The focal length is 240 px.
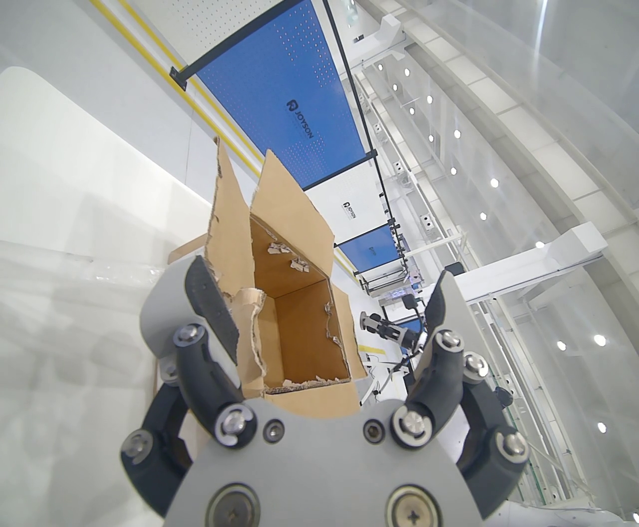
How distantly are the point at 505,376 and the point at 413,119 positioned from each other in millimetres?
9621

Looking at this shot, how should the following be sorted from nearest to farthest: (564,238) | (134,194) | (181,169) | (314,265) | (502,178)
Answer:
(134,194) < (314,265) < (181,169) < (564,238) < (502,178)

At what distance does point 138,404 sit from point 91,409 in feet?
0.161

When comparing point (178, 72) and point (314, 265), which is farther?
point (178, 72)

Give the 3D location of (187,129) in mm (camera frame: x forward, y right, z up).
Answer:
(1600, -960, 935)

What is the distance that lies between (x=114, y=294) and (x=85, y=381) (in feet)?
0.335

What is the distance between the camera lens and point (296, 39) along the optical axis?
5.267ft

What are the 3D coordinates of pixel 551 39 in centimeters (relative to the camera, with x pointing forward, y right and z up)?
(494.0, 553.9, 550.1)

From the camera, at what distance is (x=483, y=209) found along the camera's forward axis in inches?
310.99

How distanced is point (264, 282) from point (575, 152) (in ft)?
29.484

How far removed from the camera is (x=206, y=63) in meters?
1.644

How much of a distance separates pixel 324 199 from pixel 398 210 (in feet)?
19.949

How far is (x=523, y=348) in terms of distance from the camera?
7.028m

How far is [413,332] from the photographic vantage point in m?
0.635

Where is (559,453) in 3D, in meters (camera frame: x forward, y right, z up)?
(6.098, 6.848, -5.584)

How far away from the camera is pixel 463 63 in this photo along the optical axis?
23.963 ft

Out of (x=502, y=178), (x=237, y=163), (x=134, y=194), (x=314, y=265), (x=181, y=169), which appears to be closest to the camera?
(x=134, y=194)

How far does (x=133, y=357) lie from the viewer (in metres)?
0.282

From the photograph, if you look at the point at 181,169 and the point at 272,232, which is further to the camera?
the point at 181,169

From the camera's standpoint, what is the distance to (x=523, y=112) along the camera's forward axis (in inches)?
256.89

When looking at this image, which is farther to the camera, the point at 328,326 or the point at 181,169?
the point at 181,169

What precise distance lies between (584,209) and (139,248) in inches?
341.10

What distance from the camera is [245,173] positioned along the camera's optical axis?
86.89 inches
